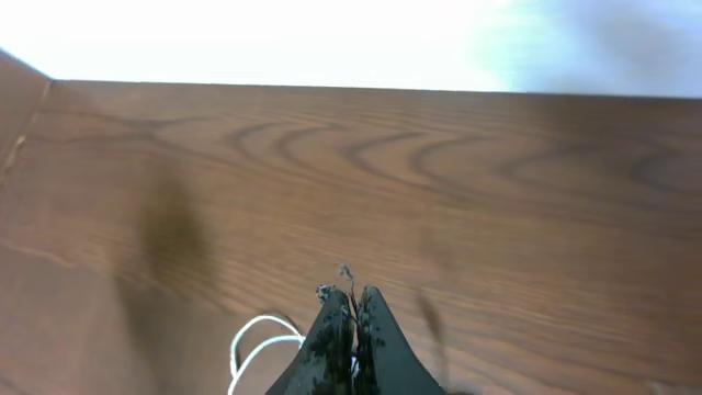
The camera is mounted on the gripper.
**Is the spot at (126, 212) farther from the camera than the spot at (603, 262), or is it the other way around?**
It's the spot at (126, 212).

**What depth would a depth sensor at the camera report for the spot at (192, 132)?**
Its depth is about 59.6 centimeters.

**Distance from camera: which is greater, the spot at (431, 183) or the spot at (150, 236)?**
That would be the spot at (150, 236).

